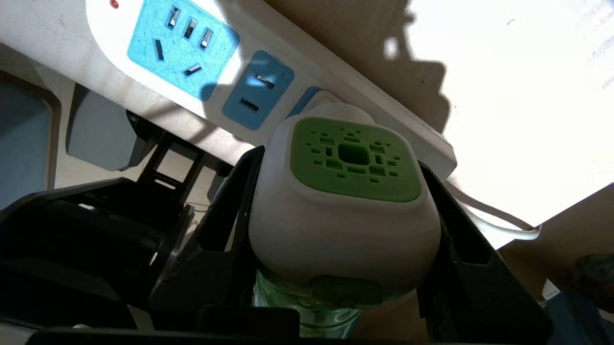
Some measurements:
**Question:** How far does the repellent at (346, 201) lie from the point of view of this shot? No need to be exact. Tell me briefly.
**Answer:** It's roughly 7 cm from the lens.

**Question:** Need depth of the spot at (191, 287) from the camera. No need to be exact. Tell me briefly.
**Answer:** Around 7 cm.

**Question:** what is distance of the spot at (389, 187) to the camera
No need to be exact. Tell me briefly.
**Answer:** Somewhere near 8 cm.

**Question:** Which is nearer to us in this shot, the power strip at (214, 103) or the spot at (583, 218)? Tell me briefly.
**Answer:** I'd say the power strip at (214, 103).

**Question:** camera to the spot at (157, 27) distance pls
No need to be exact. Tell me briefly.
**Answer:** The depth is 12 cm.

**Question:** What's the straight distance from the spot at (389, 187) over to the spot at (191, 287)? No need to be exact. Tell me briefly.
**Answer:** It's about 5 cm.

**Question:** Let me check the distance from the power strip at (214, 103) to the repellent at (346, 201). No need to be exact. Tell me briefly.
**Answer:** Just about 9 cm.

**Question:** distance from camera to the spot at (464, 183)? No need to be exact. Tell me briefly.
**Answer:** 21 cm, roughly.

